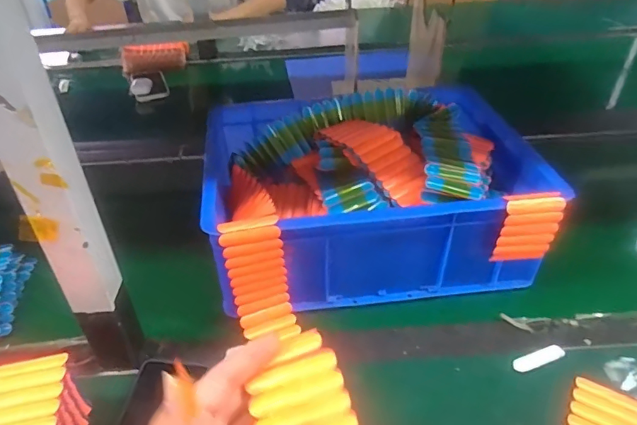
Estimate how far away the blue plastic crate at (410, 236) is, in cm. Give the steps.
Edge pixels: (200, 224), (576, 194)
Real size ≈ 51.1 cm
Size in pixels = √((576 − 200)² + (224 − 194)²) = 377 px
Focal length ≈ 480 px
Depth = focal length × real size / size in pixels = 480 × 51.1 / 377 = 65.1 cm
